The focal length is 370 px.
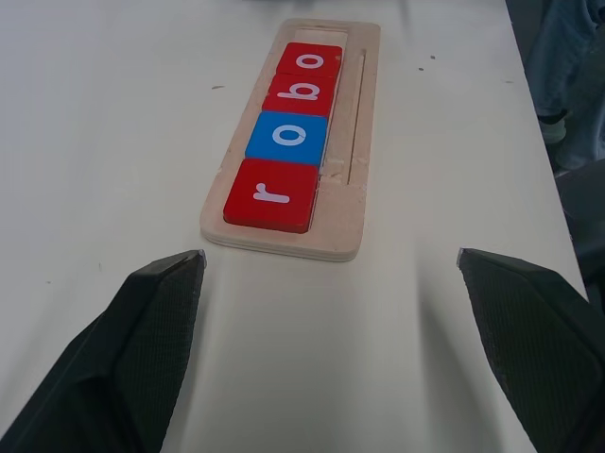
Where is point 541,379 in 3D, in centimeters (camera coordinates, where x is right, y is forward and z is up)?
(4.6, 7.1, -2.9)

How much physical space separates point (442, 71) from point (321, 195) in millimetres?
119

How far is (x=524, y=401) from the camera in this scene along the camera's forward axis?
76 mm

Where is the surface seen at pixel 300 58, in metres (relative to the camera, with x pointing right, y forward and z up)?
(-0.001, 0.196, 0.091)

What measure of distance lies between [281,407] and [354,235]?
6.1 centimetres

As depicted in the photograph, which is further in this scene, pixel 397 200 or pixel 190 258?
pixel 397 200

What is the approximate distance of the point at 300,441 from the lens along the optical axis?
0.10 metres

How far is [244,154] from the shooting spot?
0.515ft

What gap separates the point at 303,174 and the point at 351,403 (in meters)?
0.08

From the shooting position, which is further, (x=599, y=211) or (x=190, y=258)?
(x=599, y=211)

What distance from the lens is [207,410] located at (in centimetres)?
10.5

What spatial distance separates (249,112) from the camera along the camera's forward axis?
177 millimetres

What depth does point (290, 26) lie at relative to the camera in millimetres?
229

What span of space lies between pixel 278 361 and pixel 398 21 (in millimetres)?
225

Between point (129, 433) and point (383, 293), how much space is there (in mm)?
85

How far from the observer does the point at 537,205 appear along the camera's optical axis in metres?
0.15

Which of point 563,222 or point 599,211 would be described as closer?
point 563,222

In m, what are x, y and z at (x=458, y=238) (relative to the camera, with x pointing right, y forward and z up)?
(0.058, 0.138, -0.004)

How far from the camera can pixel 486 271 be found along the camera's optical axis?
0.298 feet

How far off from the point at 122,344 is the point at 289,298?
0.225ft

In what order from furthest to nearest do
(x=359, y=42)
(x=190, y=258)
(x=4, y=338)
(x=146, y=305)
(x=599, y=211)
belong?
(x=599, y=211)
(x=359, y=42)
(x=4, y=338)
(x=190, y=258)
(x=146, y=305)

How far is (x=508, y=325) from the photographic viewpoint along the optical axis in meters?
0.08

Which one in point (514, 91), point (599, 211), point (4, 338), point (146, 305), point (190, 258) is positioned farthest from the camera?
point (599, 211)
